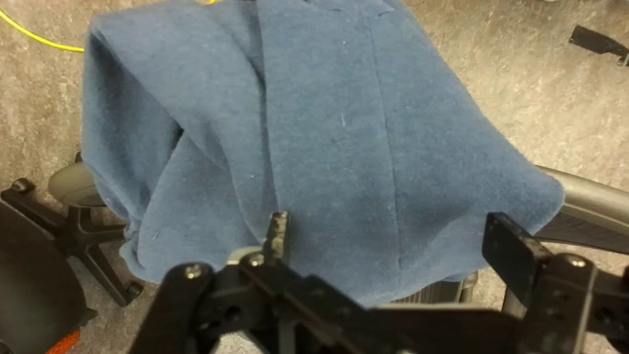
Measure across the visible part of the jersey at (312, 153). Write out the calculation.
True size ≈ 23.5 cm
Opposite edges: (83, 153), (520, 153)
Size in pixels = 520 - 83 = 437 px
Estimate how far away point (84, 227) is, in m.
1.22
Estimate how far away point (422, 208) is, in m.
0.17
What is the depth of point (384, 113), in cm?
16.1
